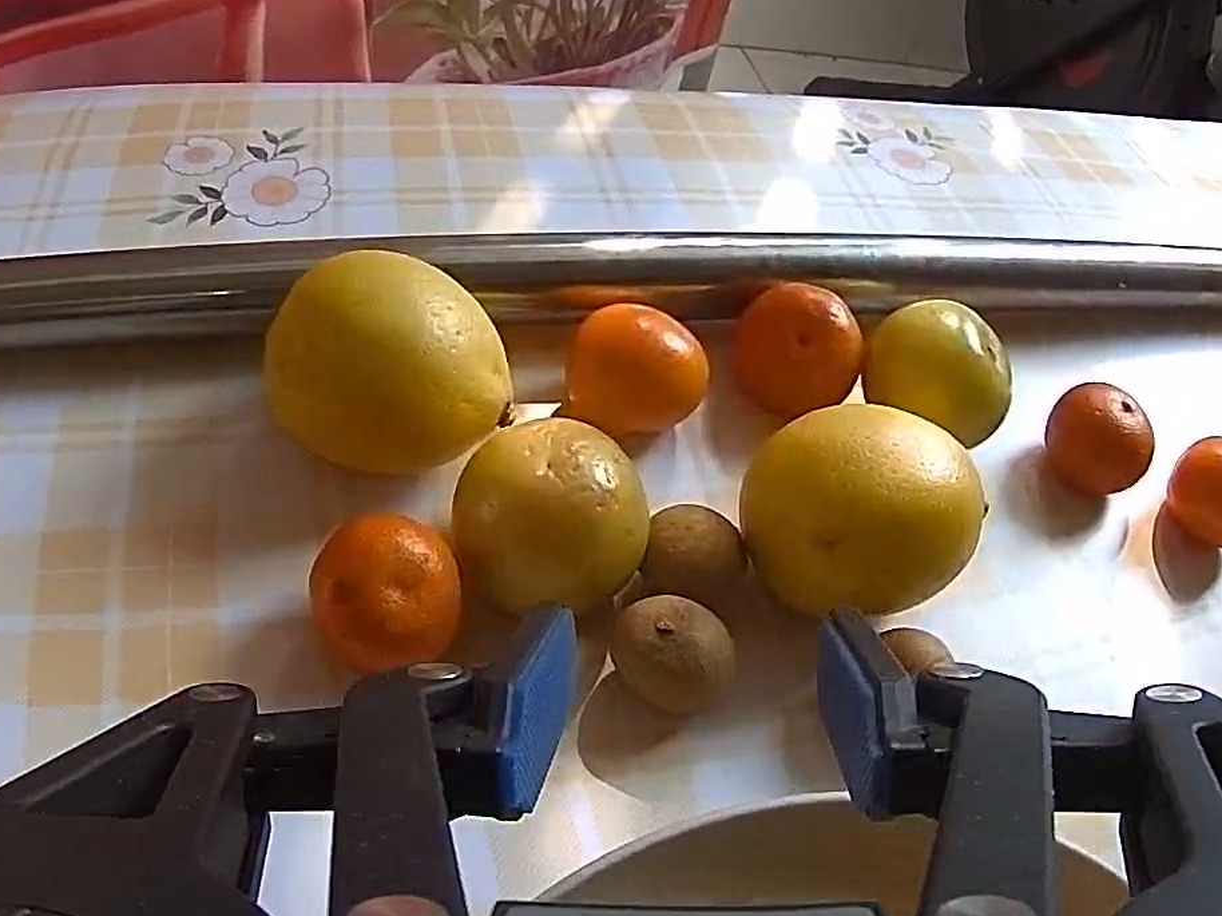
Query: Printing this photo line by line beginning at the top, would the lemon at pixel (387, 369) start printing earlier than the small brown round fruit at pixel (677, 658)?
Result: Yes
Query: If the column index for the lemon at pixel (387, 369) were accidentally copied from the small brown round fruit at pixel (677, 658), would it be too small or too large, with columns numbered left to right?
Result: Too large
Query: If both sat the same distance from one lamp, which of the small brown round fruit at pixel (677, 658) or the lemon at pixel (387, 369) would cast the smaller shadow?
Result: The small brown round fruit
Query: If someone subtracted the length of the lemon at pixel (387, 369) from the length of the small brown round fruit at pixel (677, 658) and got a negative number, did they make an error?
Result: No
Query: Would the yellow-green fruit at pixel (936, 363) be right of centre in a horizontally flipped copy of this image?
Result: No
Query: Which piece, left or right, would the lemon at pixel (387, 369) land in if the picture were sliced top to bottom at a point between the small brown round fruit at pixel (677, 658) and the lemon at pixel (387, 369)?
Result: Left
